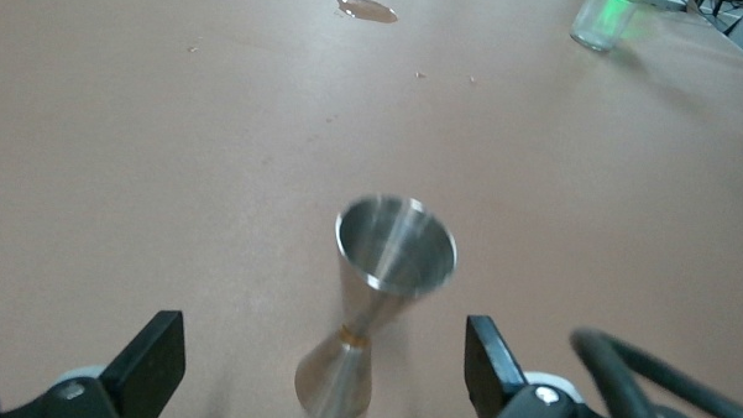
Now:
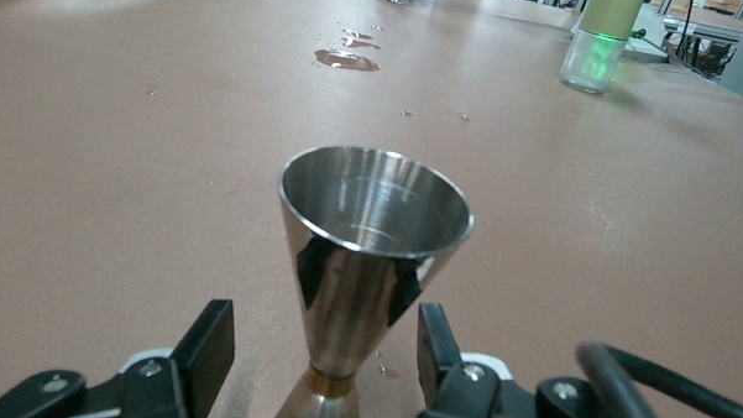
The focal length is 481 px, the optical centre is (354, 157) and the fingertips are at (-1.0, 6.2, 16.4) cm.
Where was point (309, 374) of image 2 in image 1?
[341, 331]
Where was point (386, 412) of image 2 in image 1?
[391, 361]
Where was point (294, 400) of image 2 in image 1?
[329, 342]
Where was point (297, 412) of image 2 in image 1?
[330, 350]
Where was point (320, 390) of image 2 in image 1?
[348, 341]
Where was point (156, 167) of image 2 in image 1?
[199, 138]
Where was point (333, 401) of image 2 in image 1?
[356, 349]
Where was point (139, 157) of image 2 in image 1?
[188, 125]
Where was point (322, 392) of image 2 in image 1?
[348, 343]
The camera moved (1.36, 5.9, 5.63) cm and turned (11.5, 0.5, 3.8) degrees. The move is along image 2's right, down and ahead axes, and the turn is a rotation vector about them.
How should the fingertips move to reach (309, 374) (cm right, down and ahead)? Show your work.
Match in image 1: (341, 331)
Lens distortion: small
Without the rotation = (341, 331) rotated by (-11.5, -0.5, -3.8) degrees = (351, 451)
Parallax in y = 451 - 374 = 77 px
Pixels from centre = 451 - 157 = 294 px
Depth = (focal length * move down - pixels from centre * move ahead) / parallax = (481 * 5.9 - 294 * 5.63) / 77 = (2837.9 - 1655.22) / 77 = 1182.68 / 77 = 15.4 cm
Right of the camera = (x - centre x) * depth / focal length = (309 - 354) * 15.4 / 481 = -1.4 cm
Down from the camera = (y - centre y) * depth / focal length = (374 - 157) * 15.4 / 481 = 6.9 cm
From the fingertips = (right, down, depth) - fingertips = (-1.4, 6.9, 15.4) - (-1.0, 6.2, 16.4) = (-0.4, 0.7, -1.0) cm
Would the fingertips close on that exact spot? yes
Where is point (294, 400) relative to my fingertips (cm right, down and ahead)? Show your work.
Match in image 1: (329, 342)
Lens distortion: small
Without the rotation = (329, 342) rotated by (-11.5, -0.5, -3.8) degrees = (339, 466)
Parallax in y = 466 - 400 = 66 px
Pixels from centre = 466 - 157 = 309 px
Depth = (focal length * move down - pixels from centre * move ahead) / parallax = (481 * 5.9 - 309 * 5.63) / 66 = (2837.9 - 1739.67) / 66 = 1098.23 / 66 = 16.6 cm
Right of the camera = (x - centre x) * depth / focal length = (294 - 354) * 16.6 / 481 = -2.1 cm
Down from the camera = (y - centre y) * depth / focal length = (400 - 157) * 16.6 / 481 = 8.4 cm
From the fingertips = (right, down, depth) - fingertips = (-2.1, 8.4, 16.6) - (-1.0, 6.2, 16.4) = (-1.1, 2.2, 0.2) cm
Would the fingertips close on that exact spot? no
